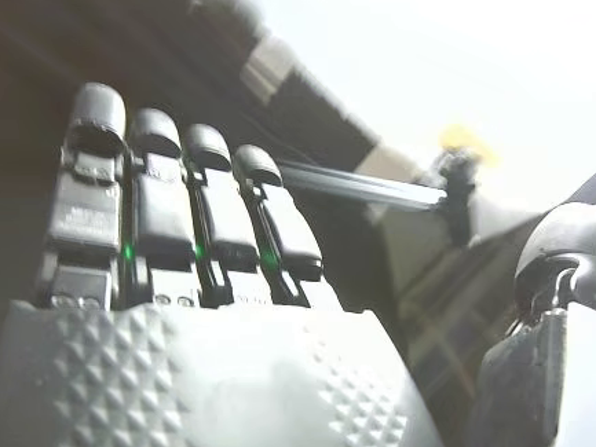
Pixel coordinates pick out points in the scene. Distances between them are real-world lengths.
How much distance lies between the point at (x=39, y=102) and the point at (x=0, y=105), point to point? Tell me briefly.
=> Best guess: 42 millimetres.
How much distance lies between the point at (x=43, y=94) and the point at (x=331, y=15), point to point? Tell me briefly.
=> Best guess: 360 millimetres.
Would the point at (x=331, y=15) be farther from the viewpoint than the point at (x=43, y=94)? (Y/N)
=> N
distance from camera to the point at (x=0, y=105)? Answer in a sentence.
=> Its depth is about 577 millimetres.
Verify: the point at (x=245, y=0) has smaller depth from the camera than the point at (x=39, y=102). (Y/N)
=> Y
